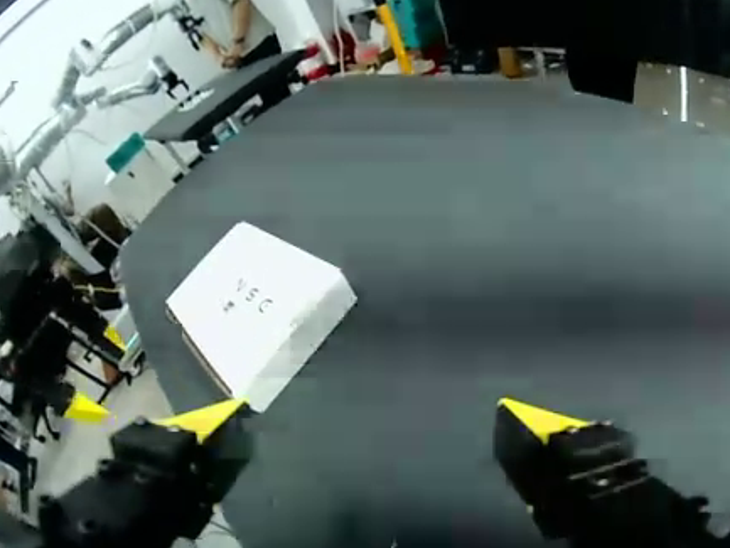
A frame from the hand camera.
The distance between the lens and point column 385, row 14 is 964 mm.
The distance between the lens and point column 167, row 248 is 580 mm.
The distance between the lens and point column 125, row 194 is 2406 mm.
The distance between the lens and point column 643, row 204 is 275 mm.
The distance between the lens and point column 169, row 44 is 2178 mm.
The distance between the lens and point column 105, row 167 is 2226 mm.
